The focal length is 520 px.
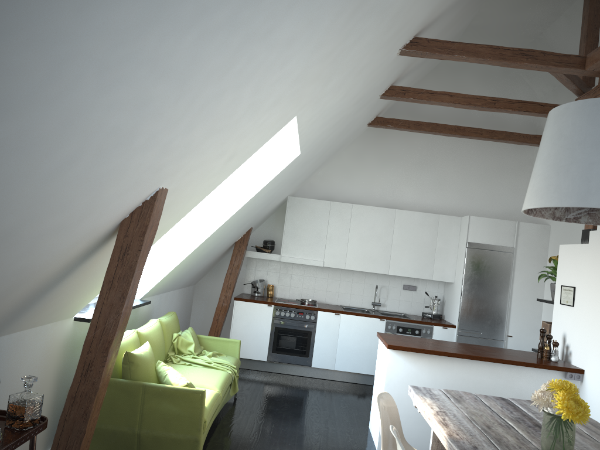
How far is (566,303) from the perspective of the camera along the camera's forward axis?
484cm

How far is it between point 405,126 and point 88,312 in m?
4.92

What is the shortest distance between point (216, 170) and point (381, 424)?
1855mm

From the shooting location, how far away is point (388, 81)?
558 centimetres

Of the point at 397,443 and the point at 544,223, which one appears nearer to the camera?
the point at 397,443

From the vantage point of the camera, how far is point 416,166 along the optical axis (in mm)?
7631

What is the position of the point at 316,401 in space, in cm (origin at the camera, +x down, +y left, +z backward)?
(195, -18, -575)

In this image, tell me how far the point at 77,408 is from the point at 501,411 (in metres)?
2.49

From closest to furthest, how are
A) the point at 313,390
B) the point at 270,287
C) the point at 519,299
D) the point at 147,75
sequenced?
the point at 147,75
the point at 313,390
the point at 519,299
the point at 270,287

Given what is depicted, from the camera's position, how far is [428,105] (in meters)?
7.68

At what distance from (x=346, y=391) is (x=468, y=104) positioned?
3683mm

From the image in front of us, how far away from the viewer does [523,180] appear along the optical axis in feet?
24.9

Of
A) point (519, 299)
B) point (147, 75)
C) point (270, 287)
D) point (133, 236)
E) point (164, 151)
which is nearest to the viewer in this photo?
point (147, 75)

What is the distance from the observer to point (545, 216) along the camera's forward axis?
2.82 m

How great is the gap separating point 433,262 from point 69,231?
556 cm

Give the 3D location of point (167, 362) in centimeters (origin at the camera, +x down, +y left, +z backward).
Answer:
(129, 124, -487)

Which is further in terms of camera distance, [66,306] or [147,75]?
[66,306]

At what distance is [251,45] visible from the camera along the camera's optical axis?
7.13 feet

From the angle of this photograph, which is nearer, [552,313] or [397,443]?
[397,443]

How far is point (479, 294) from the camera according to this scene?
22.1ft

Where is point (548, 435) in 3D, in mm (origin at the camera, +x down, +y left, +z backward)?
(996, -1176, -2464)

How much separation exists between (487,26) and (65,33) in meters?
6.45

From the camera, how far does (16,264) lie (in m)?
2.21
